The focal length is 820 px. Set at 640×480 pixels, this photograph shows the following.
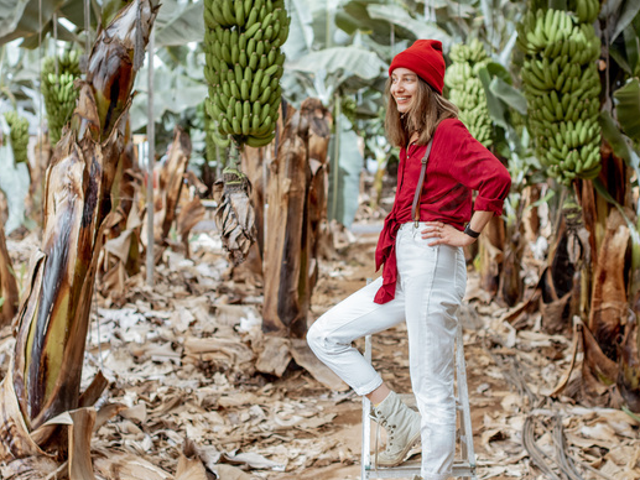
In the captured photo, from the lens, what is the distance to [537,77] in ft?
13.6

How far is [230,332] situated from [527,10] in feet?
10.3

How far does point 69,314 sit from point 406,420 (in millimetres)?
1477

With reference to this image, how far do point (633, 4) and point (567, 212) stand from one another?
123 cm

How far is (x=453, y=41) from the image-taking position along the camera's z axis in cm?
797

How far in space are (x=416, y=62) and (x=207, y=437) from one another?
2376mm

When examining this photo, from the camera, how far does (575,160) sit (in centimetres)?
417

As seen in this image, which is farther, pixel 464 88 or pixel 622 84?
pixel 464 88

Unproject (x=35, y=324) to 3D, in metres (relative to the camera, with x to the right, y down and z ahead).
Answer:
(-1.15, 0.34, 3.34)

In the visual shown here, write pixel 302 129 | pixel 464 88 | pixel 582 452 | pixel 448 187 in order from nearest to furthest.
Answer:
pixel 448 187 < pixel 582 452 < pixel 302 129 < pixel 464 88

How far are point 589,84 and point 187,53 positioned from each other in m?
10.4

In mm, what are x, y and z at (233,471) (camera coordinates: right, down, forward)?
(-380, 1018, 3622)

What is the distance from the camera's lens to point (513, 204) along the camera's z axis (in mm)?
7404

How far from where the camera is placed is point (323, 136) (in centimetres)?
640

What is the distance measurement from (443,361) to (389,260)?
362mm

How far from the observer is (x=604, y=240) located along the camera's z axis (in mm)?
4477

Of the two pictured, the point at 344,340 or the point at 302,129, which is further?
the point at 302,129

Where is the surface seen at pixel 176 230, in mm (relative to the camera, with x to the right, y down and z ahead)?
(-1803, -119, 10314)

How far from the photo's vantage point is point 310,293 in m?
5.68

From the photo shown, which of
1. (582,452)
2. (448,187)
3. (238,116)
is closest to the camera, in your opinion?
(448,187)

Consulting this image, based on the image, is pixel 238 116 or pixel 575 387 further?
pixel 575 387

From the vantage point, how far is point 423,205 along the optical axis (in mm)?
2581

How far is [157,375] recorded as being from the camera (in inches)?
200
